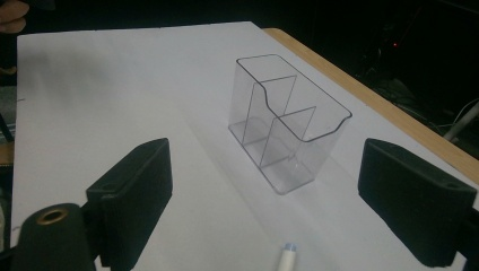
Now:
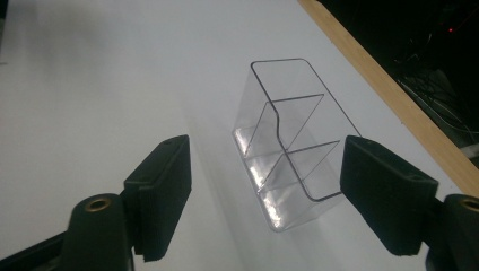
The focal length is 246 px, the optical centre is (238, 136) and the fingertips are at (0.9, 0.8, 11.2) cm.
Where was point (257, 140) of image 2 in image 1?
[250, 130]
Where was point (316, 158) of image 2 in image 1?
[305, 119]
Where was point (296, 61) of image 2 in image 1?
[271, 56]
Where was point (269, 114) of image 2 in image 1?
[258, 92]
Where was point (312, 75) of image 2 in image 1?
[285, 63]
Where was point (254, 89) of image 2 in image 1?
[242, 80]
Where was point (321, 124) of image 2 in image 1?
[301, 97]
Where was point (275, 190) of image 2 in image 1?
[272, 163]
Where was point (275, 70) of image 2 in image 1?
[256, 63]
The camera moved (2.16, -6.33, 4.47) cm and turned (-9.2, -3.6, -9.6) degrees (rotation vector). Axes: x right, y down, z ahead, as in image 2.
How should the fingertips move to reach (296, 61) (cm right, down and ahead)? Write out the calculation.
Match in image 1: (271, 56)
Lens distortion: small
With the camera's turn undone = (271, 56) rotated by (9.2, 3.6, 9.6) degrees = (307, 17)
Disparity in y = 17 - 61 = -44 px
Pixels from centre = 17 - 136 = -119 px
Depth = (focal length × move down - pixels from centre × move ahead) / disparity = (246 × (-6.33) - (-119) × 4.47) / (-44) = (-1557.18 - (-531.93)) / (-44) = -1025.25 / (-44) = 23.3 cm
Right of the camera = (x - centre x) × depth / focal length = (296 - 238) × 23.3 / 246 = 5.5 cm
Down from the camera = (y - centre y) × depth / focal length = (61 - 136) × 23.3 / 246 = -7.1 cm
From the fingertips = (right, down, depth) - fingertips = (5.5, -7.1, 23.3) - (0.9, 0.8, 11.2) = (4.6, -7.9, 12.1) cm
Between the fingers? no
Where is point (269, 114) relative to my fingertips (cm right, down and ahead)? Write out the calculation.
Match in image 1: (258, 92)
Lens distortion: small
With the camera's turn undone = (258, 92) rotated by (9.2, 3.6, 9.6) degrees = (286, 55)
Disparity in y = 55 - 114 = -59 px
Pixels from centre = 55 - 136 = -81 px
Depth = (focal length × move down - pixels from centre × move ahead) / disparity = (246 × (-6.33) - (-81) × 4.47) / (-59) = (-1557.18 - (-362.07)) / (-59) = -1195.11 / (-59) = 20.3 cm
Right of the camera = (x - centre x) × depth / focal length = (269 - 238) × 20.3 / 246 = 2.6 cm
Down from the camera = (y - centre y) × depth / focal length = (114 - 136) × 20.3 / 246 = -1.8 cm
From the fingertips = (right, down, depth) - fingertips = (2.6, -1.8, 20.3) - (0.9, 0.8, 11.2) = (1.7, -2.6, 9.1) cm
Between the fingers? no
